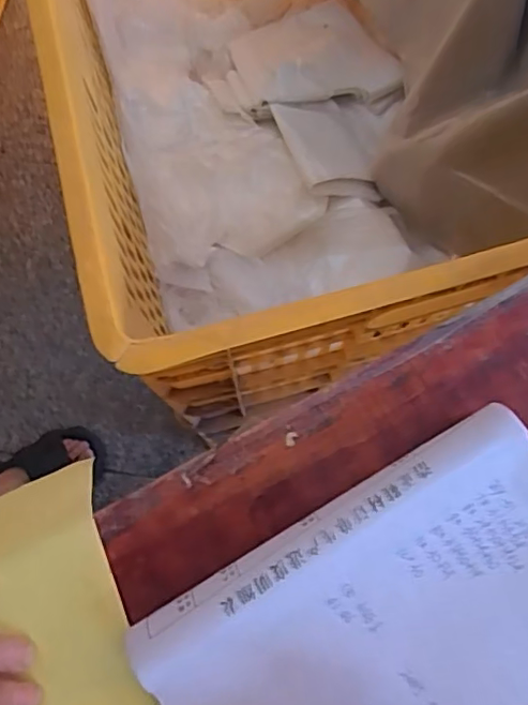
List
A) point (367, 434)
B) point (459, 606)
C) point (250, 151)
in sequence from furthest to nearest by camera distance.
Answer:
1. point (250, 151)
2. point (367, 434)
3. point (459, 606)

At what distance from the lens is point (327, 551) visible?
0.289 meters

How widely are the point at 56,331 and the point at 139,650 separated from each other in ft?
3.218

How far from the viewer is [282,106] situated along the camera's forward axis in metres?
0.751

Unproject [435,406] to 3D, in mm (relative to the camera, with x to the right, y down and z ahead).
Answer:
(93, 27, 334)

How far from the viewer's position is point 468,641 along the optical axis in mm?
296

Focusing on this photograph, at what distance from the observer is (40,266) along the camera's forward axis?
1.216 meters

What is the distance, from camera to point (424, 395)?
0.336 m

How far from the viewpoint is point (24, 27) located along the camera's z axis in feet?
4.439

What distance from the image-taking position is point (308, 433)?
0.333m

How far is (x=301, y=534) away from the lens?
294 millimetres

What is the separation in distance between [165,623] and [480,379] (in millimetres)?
203

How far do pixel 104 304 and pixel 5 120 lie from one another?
1146mm

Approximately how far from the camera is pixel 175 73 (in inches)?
30.97

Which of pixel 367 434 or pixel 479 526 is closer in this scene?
pixel 479 526

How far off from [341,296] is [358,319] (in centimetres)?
4.2

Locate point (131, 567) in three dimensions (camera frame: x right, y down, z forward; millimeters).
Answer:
(-68, 107, 317)

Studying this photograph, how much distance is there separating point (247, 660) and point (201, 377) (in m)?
0.226

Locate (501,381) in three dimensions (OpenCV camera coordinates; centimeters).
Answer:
(13.0, 1.4, 33.7)

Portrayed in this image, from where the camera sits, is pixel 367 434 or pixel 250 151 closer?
pixel 367 434

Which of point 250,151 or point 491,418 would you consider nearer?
point 491,418

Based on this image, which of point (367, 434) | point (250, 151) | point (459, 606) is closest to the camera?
point (459, 606)

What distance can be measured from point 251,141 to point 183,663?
613 mm
